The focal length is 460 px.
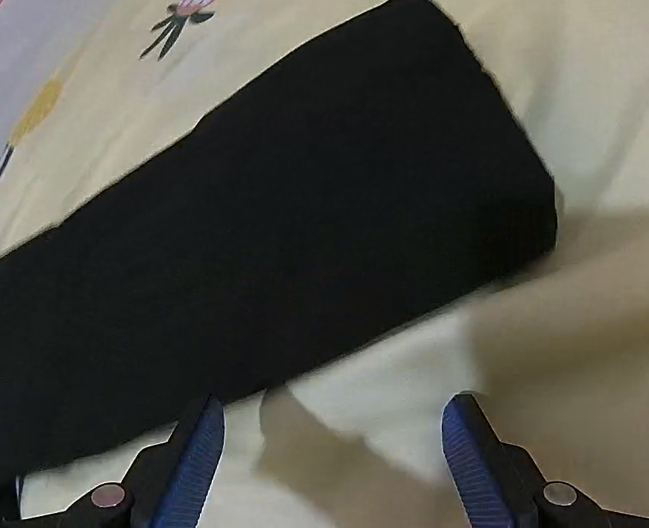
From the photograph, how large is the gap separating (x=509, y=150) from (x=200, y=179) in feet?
0.43

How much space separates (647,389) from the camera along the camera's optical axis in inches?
3.49

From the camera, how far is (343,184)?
0.15 metres

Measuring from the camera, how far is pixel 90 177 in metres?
0.35

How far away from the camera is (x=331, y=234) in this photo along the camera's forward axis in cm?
14.7

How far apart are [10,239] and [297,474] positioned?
46.6cm

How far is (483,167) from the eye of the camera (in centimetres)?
12.4

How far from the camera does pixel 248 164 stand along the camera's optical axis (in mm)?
180

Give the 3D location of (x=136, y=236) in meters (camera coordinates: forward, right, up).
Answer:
(0.208, -0.089, 0.014)

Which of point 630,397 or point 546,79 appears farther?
point 546,79

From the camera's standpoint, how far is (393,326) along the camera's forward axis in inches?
5.14

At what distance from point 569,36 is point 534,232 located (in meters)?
0.09

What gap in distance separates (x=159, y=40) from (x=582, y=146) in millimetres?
435

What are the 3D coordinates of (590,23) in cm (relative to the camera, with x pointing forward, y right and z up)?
(14.2, 10.3, 9.6)

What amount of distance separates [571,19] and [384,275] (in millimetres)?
132

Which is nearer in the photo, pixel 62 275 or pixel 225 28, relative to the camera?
pixel 62 275

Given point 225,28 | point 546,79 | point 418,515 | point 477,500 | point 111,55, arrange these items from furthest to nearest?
point 111,55 → point 225,28 → point 546,79 → point 418,515 → point 477,500

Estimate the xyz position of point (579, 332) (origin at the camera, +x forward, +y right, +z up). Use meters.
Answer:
(0.104, 0.065, -0.017)

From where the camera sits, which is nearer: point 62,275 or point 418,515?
point 418,515

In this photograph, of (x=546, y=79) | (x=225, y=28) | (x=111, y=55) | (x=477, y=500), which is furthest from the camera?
(x=111, y=55)

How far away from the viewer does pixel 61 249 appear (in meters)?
0.24

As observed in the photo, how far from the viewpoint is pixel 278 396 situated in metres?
0.14

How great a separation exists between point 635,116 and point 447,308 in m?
0.09
